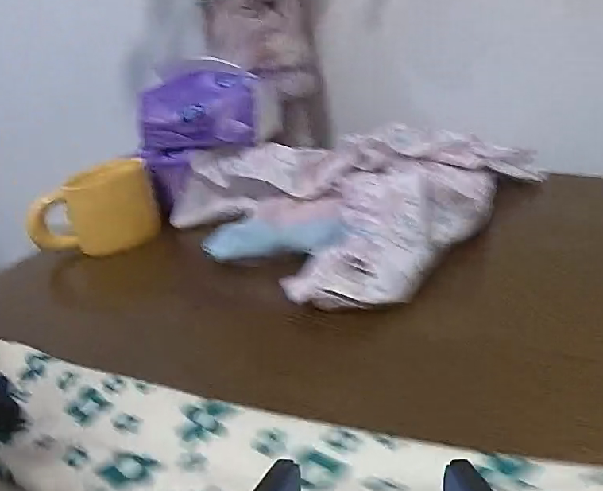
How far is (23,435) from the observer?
305 mm

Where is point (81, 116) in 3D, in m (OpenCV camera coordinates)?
(-0.451, -0.271, 1.142)

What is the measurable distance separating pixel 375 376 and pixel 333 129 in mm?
533

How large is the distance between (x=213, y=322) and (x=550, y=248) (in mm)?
263

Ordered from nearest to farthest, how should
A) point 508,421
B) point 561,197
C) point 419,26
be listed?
point 508,421
point 561,197
point 419,26

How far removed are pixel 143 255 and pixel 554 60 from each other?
0.480 metres

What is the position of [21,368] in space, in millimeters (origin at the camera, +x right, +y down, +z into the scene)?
(-195, 77, 373)

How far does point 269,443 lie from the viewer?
27.4cm

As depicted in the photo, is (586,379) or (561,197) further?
(561,197)

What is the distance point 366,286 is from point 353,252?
0.175 ft

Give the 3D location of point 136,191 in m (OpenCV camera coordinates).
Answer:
(-0.171, -0.058, 0.598)

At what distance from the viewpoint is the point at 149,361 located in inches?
14.93

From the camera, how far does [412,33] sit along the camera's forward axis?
683 mm

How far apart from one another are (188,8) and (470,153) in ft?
1.799

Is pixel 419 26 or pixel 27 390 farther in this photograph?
pixel 419 26

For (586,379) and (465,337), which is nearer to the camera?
(586,379)

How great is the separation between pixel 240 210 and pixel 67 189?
0.185 meters

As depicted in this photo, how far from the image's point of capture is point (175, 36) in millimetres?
912

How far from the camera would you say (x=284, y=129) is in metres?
0.730

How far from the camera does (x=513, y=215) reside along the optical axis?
0.516 meters

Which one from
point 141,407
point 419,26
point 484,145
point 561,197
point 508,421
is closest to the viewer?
point 508,421

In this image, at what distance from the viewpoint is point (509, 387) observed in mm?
289

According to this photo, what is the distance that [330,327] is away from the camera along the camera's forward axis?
38.0 centimetres
